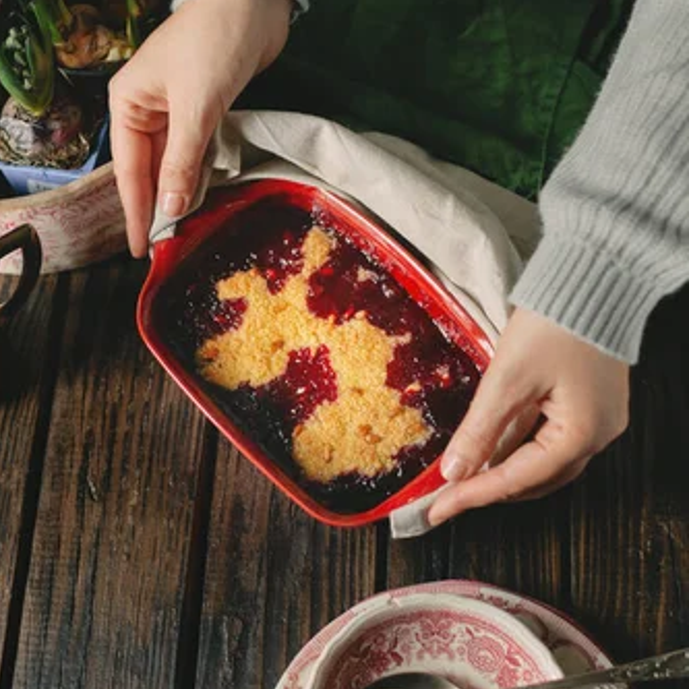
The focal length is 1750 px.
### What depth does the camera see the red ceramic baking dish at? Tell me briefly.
Depth: 0.966 m.

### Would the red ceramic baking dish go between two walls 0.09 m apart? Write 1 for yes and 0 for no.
0

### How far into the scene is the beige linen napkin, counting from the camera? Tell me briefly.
It's roughly 0.963 m from the lens.

